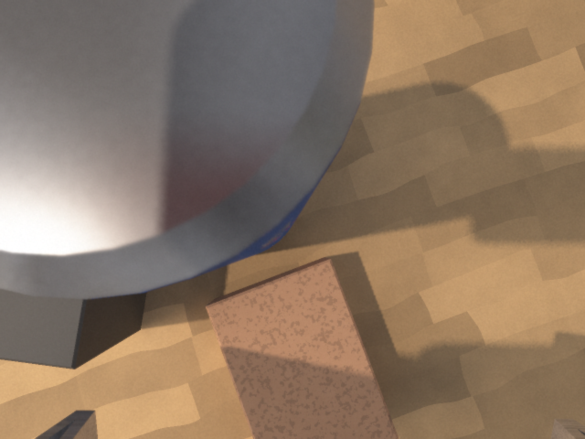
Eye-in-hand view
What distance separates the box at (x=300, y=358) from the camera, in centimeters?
approx. 14.2 centimeters
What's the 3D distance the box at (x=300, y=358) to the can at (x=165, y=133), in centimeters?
approx. 12.2 centimeters
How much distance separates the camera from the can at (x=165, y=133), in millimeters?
approx. 34 millimeters
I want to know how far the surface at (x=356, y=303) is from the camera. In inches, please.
approx. 6.6 inches
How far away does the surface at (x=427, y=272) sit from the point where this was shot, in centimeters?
approx. 16.8 centimeters
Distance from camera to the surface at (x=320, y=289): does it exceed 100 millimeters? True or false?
true
